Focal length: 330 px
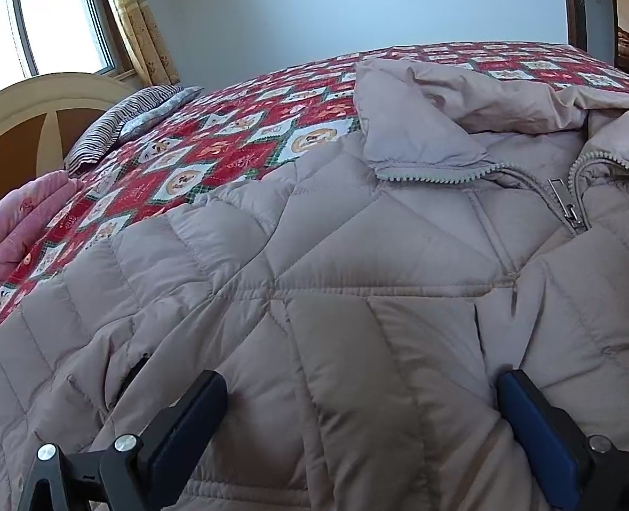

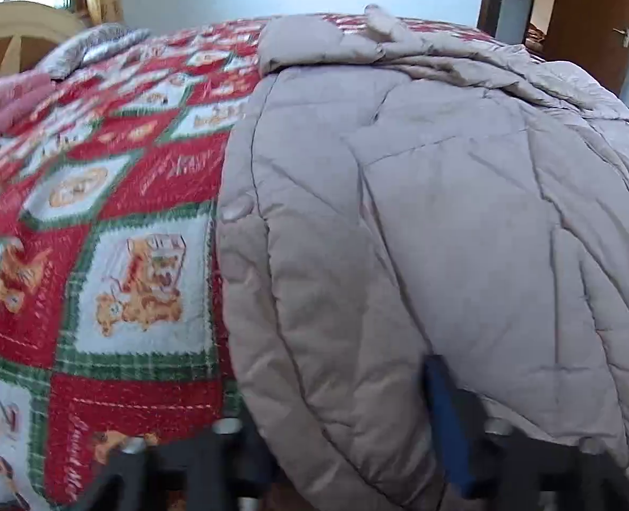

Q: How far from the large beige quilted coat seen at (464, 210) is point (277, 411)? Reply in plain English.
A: It comes to 9.6 cm.
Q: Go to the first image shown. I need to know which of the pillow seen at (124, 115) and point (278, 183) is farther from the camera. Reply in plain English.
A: The pillow seen at (124, 115).
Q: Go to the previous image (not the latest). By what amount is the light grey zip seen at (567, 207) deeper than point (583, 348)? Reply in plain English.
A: It's 6.4 cm farther away.
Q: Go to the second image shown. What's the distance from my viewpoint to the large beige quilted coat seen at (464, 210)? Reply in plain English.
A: 11.6 cm from the camera.
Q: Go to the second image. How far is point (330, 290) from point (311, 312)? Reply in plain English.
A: About 0.9 cm, straight-line.
